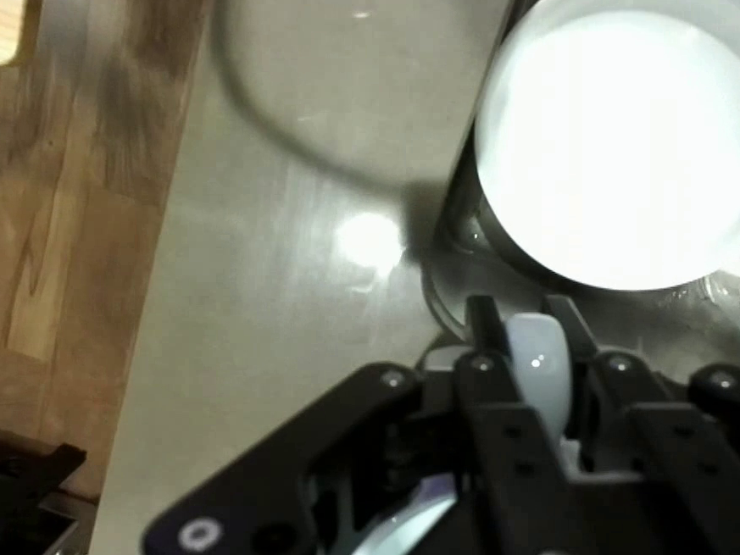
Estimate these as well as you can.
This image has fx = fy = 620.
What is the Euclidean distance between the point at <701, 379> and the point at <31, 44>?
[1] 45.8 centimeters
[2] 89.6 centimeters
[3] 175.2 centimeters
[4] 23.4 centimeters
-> [1] 45.8 centimeters
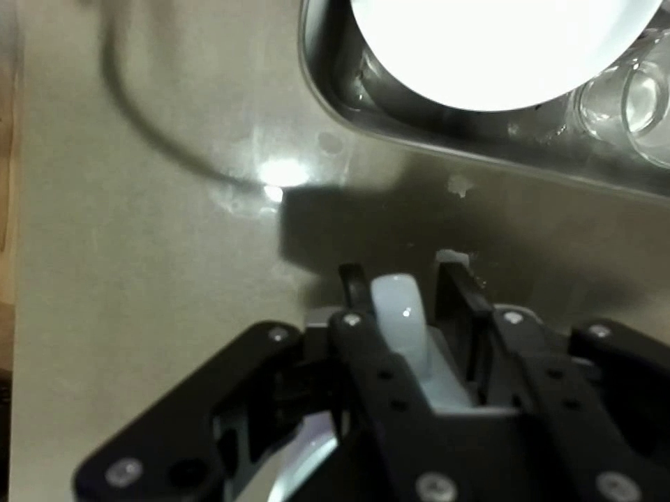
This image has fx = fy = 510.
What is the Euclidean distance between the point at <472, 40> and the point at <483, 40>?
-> 0.6 centimeters.
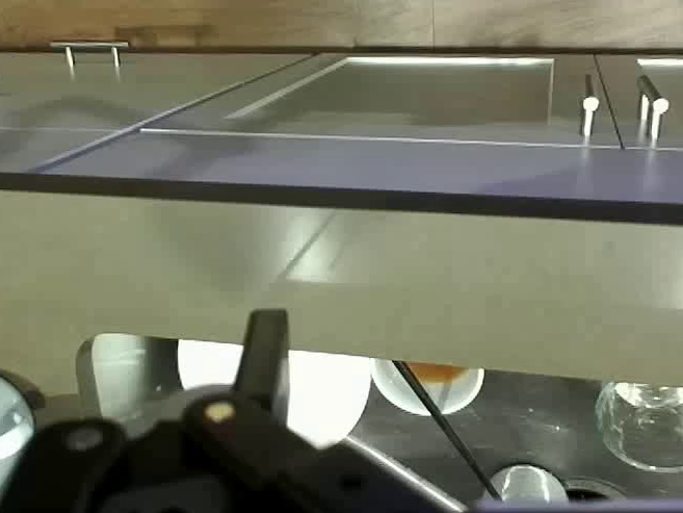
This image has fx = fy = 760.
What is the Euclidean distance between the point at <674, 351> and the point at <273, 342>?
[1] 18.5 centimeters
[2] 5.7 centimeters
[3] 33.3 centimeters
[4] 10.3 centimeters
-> [3] 33.3 centimeters
